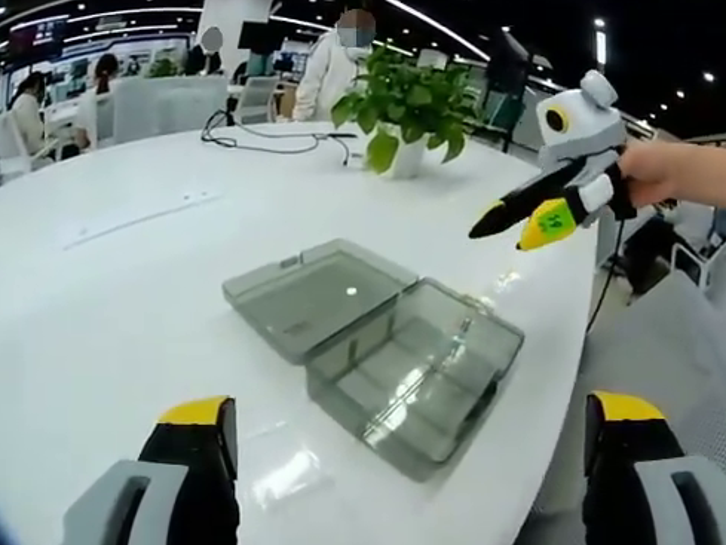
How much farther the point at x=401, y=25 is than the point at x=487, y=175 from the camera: 3.3 m.
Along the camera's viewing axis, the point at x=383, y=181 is 0.7 m out.
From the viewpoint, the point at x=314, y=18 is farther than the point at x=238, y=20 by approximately 0.6 m.
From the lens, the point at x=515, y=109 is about 1.7 m away.
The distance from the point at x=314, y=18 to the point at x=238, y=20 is 1.4 m.
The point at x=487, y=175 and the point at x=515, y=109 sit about 1.2 m from each other.
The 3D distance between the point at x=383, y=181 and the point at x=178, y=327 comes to 0.5 m.
